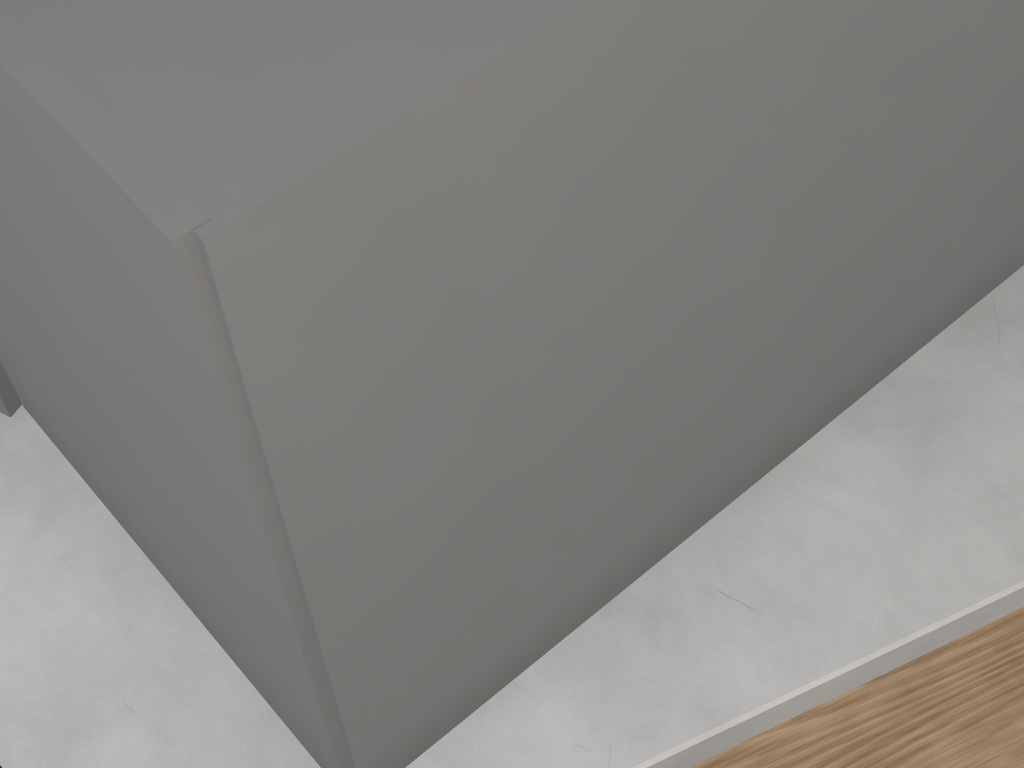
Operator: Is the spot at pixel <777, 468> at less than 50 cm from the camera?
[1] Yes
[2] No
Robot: [2]
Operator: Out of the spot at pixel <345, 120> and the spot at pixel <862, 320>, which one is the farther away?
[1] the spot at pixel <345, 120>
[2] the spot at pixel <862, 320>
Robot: [2]
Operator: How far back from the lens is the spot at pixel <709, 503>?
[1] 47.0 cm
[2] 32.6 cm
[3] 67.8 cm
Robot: [3]
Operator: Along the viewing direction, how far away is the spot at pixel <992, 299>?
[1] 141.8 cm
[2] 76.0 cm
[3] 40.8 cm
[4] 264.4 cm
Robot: [2]
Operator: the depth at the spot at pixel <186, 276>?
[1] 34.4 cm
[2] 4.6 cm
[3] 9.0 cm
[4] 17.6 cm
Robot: [1]
